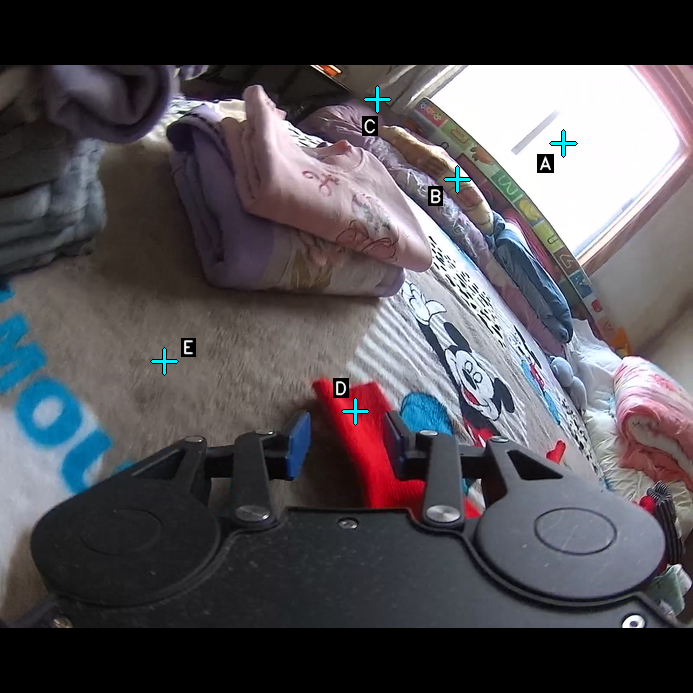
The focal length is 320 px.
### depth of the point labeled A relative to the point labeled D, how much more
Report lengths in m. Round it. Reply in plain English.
The gap is 1.01m.

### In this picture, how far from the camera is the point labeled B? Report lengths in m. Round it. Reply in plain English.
1.11m.

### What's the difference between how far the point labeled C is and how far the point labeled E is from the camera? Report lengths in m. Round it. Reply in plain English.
Around 1.11m deeper.

